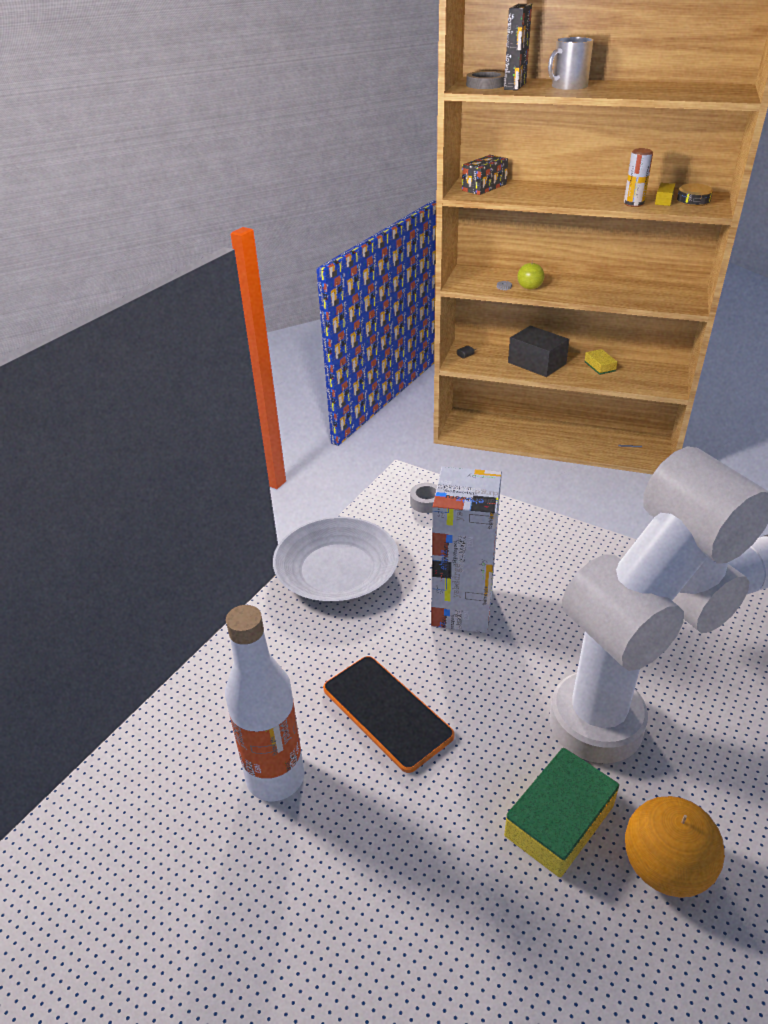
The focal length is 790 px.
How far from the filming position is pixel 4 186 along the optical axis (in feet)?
8.559

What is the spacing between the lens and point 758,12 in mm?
1894

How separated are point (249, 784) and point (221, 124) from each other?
267.0cm

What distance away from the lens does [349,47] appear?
2.890 meters

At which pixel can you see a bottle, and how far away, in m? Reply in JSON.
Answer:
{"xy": [262, 710], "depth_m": 0.697}

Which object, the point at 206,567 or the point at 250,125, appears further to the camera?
the point at 250,125

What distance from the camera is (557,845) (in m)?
0.700

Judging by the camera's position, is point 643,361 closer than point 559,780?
No

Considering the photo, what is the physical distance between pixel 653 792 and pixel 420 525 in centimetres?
47.2

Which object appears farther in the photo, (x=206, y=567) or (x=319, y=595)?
(x=206, y=567)

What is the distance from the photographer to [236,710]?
70.1 cm

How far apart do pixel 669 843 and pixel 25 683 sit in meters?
0.866

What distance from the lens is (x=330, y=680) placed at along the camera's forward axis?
890mm

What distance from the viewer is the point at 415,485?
3.782ft

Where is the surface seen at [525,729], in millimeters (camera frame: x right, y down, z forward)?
(151, 232, 841)

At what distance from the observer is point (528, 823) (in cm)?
71.7

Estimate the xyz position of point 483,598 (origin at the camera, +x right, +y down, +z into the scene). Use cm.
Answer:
(11.5, 10.0, 91.4)

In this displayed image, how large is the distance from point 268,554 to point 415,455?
115.7cm
